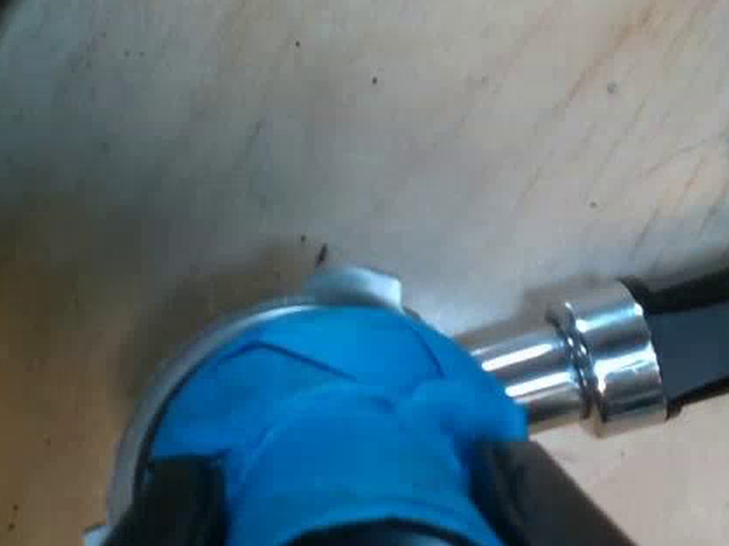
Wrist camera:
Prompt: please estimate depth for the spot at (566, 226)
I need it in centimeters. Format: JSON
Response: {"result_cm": 19.9}

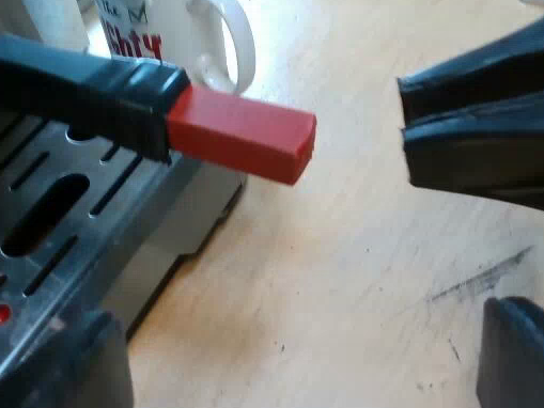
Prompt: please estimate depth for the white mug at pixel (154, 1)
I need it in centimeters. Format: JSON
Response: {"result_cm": 39.7}

